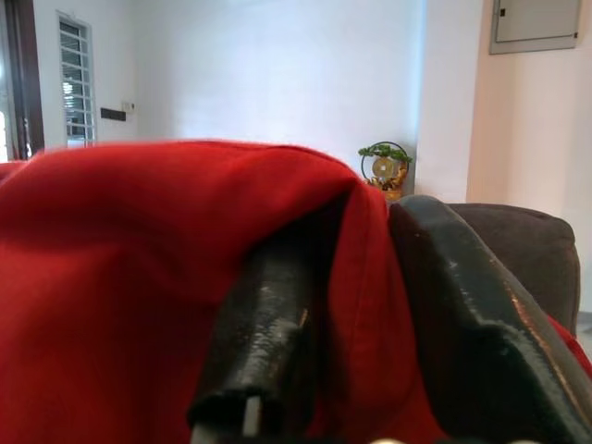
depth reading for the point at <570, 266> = 56.1cm
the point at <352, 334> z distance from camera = 6.4cm
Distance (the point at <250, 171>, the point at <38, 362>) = 5.7cm
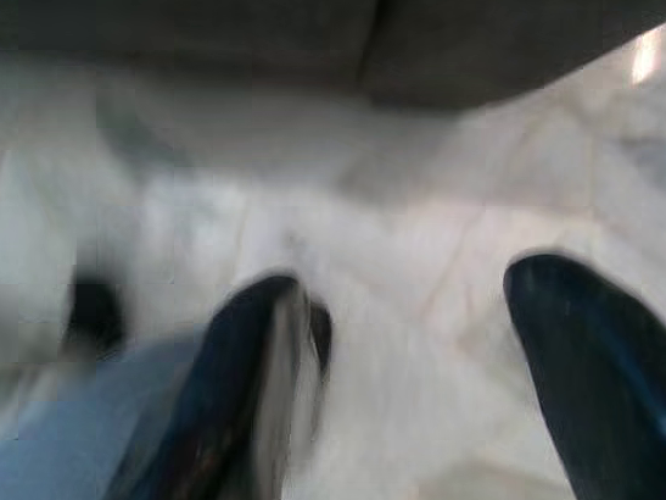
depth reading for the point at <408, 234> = 63.0cm
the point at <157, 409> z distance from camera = 6.1cm
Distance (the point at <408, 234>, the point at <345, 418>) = 24.7cm
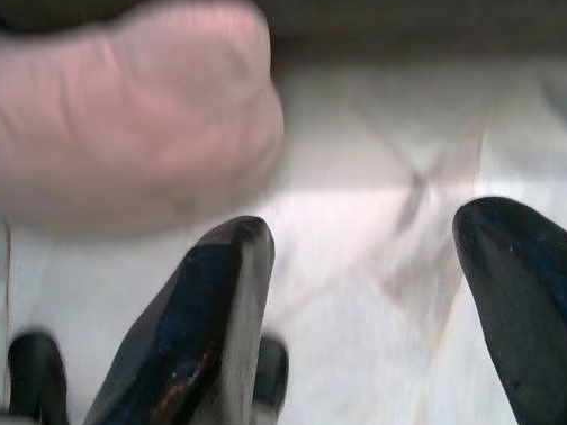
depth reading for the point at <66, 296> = 67.1cm
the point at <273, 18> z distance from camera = 44.5cm
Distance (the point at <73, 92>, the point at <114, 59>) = 4.8cm
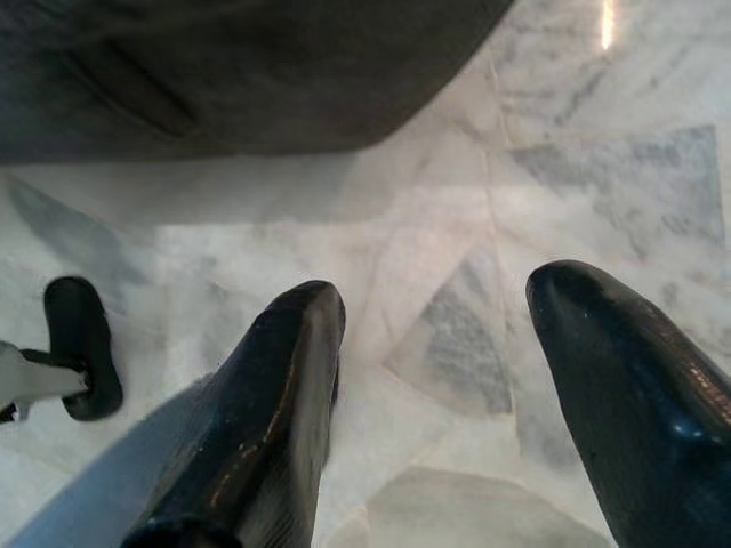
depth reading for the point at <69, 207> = 60.7cm
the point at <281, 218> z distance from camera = 61.3cm
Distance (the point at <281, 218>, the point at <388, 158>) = 16.2cm
